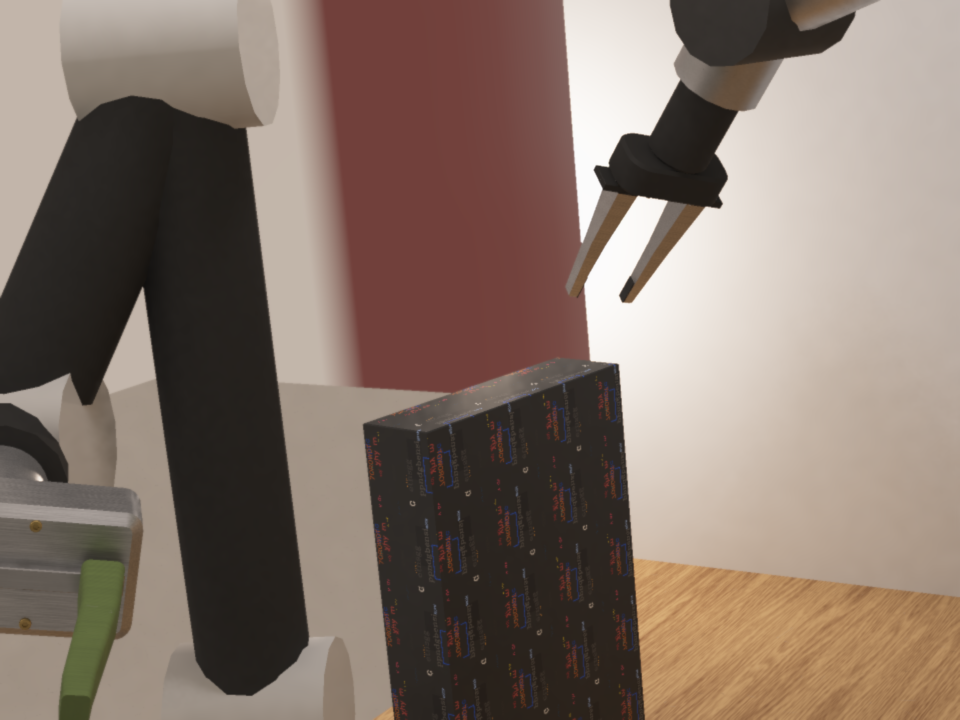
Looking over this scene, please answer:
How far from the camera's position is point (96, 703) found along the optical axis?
3.782 m

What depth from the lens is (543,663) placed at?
111.7 centimetres

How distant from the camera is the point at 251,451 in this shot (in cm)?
86.3

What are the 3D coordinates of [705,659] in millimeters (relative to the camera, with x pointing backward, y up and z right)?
(-1392, -248, 187)

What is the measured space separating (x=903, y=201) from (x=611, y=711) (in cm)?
52.6

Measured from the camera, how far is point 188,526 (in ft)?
2.874

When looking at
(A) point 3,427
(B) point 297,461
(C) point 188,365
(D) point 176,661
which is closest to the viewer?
(A) point 3,427

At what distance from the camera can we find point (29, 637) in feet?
13.901

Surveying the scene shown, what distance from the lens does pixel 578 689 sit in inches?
45.18

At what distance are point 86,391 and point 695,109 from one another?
1.631 feet

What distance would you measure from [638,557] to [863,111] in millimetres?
493

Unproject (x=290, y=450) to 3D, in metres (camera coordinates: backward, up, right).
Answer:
(-5.828, -0.314, -0.657)

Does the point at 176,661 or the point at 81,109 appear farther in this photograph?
the point at 176,661

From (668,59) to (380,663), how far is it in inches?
101.30

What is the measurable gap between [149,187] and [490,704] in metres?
0.434

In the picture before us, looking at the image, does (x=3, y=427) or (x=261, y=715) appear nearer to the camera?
(x=3, y=427)

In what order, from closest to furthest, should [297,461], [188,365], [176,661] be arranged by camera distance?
[188,365] < [176,661] < [297,461]

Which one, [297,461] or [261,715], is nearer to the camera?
[261,715]

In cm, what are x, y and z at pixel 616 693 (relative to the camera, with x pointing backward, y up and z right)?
(-118.1, -23.4, 9.6)

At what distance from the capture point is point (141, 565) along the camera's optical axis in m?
4.725

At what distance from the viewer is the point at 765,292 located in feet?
4.964

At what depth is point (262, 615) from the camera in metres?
0.882

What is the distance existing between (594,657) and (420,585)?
0.172m
